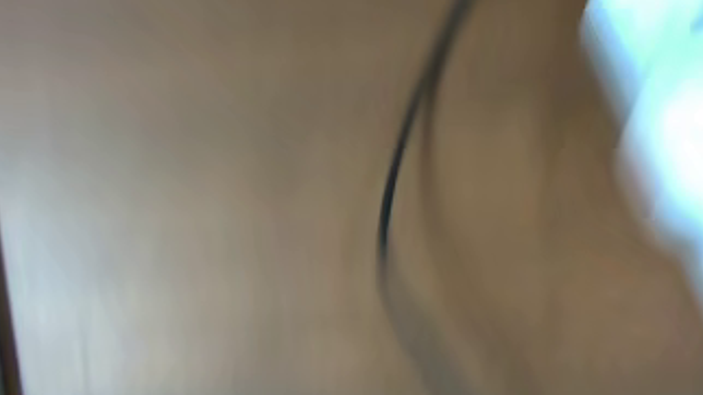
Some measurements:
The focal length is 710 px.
point x=363, y=378 z distance from camera: 27.0 cm
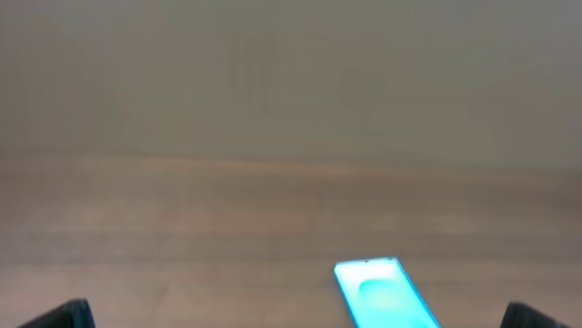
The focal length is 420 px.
point x=231, y=83 z distance from camera: 59.8 cm
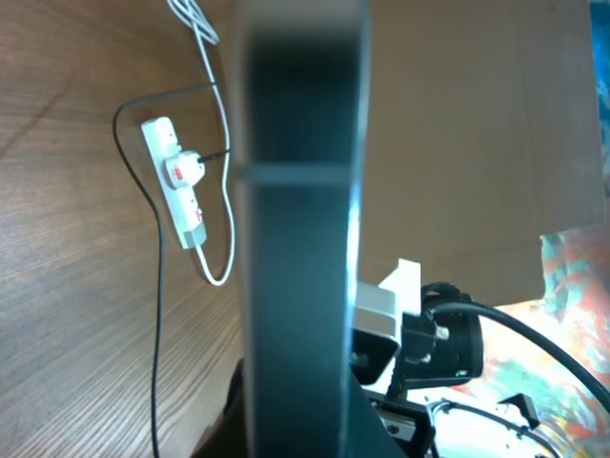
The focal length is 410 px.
point x=578, y=347 z distance from camera: 246.8 cm
